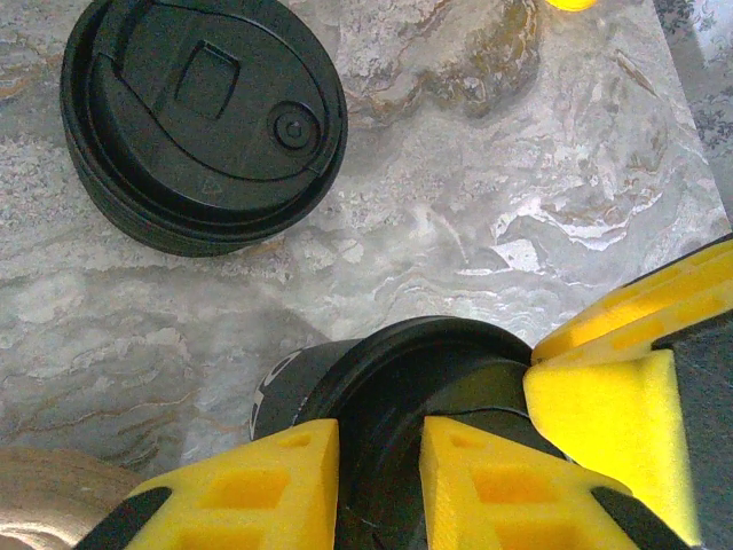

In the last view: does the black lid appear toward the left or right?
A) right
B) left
B) left
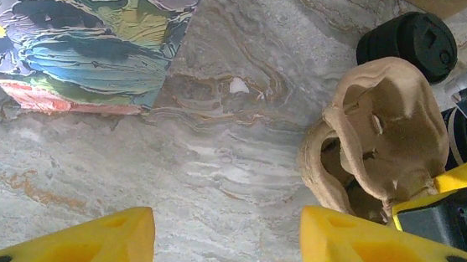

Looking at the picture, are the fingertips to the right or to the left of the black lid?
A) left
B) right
A) left
